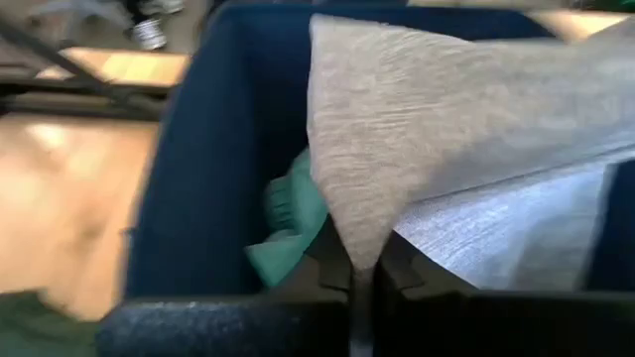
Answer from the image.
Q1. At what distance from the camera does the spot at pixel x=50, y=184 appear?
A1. 43.4 centimetres.

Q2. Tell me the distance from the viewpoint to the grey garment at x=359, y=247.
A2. 8.4 centimetres.

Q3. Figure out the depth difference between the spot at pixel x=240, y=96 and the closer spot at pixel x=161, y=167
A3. 12.1 centimetres.

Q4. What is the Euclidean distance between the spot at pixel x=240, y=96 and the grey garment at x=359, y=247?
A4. 21.9 centimetres.

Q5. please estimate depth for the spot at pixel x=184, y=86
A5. 17.7 centimetres.

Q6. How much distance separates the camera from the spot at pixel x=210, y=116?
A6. 21.0 centimetres.

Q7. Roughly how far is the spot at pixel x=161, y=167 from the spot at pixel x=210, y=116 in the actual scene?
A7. 7.1 centimetres.

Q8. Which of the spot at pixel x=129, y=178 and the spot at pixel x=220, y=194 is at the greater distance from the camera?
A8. The spot at pixel x=129, y=178.

